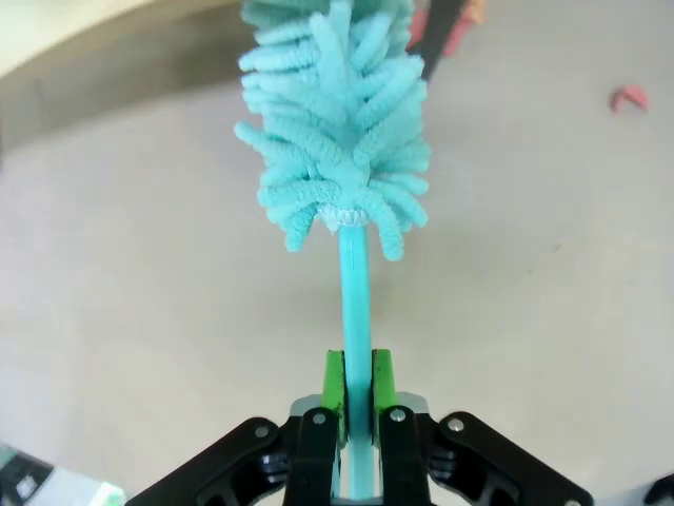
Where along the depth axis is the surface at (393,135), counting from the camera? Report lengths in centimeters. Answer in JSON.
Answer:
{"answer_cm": 12}
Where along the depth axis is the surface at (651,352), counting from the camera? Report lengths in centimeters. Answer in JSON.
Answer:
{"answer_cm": 25}
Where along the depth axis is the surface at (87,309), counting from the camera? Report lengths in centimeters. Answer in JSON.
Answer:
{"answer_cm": 29}
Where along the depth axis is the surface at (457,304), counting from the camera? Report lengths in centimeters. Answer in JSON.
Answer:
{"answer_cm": 26}
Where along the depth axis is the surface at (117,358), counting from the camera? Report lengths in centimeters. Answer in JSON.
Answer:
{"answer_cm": 30}
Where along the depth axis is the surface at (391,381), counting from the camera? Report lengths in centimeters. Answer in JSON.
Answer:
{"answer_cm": 12}
